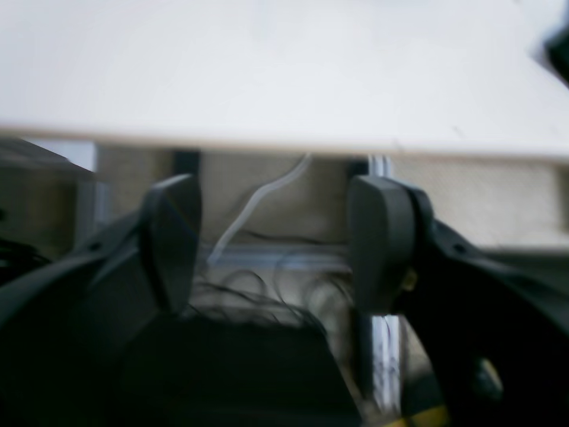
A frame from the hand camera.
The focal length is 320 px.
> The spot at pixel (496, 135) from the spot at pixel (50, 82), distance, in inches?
10.3
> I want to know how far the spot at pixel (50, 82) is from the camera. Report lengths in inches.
7.5
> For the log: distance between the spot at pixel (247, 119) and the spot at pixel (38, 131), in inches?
4.9
